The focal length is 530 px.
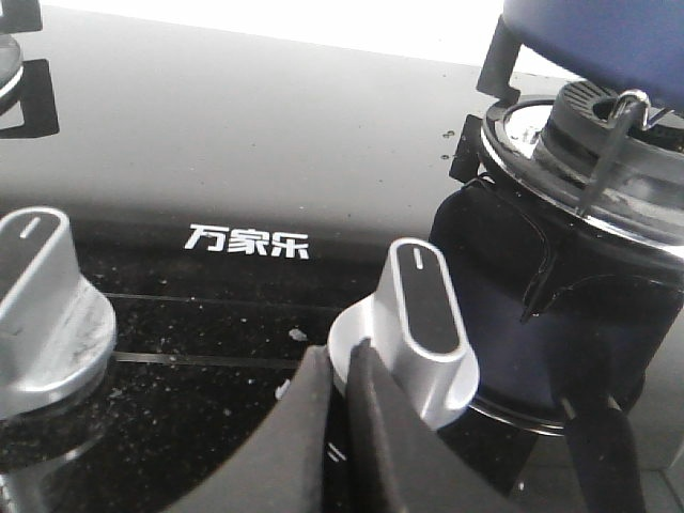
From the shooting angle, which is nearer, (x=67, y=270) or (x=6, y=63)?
(x=67, y=270)

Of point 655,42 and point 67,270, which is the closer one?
point 67,270

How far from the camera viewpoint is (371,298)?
0.144 metres

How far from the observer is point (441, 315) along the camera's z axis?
12.5 cm

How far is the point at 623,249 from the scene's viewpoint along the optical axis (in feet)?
0.798

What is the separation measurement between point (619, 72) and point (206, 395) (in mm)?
207

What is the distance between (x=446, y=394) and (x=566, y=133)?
207 millimetres

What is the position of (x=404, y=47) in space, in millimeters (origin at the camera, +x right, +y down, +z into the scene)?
(63, -191, 538)

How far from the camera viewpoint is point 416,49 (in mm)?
540

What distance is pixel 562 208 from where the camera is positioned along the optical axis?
0.256 m

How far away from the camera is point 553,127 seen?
0.292 metres

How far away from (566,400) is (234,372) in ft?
0.350

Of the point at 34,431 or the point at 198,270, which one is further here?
the point at 198,270

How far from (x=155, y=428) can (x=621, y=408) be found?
0.474 feet

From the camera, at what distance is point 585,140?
268mm

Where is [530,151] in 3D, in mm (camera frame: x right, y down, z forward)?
(108, -48, 303)

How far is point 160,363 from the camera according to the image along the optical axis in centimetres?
16.1

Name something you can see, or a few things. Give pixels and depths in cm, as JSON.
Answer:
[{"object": "silver knob", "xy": [423, 325], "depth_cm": 12.1}]
